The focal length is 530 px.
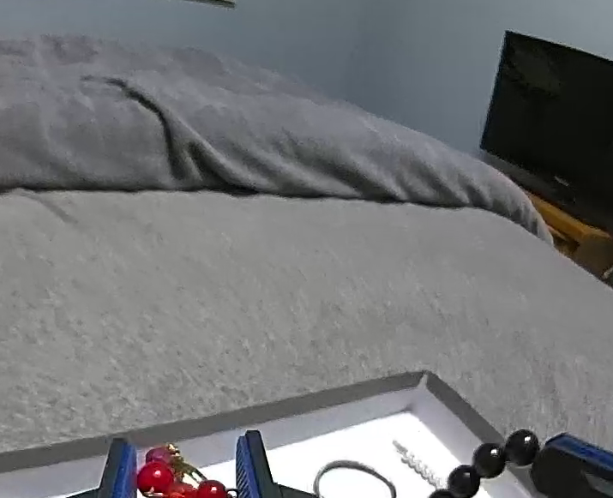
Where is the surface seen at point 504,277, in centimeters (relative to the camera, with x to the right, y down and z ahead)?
(26.2, 2.9, 66.1)

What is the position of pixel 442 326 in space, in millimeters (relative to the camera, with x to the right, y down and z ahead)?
(131, 69, 488)

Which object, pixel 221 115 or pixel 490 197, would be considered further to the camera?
pixel 490 197

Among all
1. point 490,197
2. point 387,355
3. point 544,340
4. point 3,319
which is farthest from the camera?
point 490,197

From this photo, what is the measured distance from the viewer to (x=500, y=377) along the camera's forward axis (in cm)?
42.7

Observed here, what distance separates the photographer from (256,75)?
1288mm

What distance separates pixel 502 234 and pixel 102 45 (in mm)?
900

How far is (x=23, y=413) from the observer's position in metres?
0.257

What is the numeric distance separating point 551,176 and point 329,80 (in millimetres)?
1391

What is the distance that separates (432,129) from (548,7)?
29.80 inches

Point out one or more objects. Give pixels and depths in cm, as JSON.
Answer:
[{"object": "white tray", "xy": [456, 409], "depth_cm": 32.0}]

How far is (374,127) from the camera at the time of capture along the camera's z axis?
2.825 ft

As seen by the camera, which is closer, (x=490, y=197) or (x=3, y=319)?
(x=3, y=319)

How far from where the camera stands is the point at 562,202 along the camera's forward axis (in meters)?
1.526

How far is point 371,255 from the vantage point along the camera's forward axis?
61.1 centimetres

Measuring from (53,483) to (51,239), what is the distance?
30.5 cm

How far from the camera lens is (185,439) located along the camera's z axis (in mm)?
248

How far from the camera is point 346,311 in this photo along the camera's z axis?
1.531ft
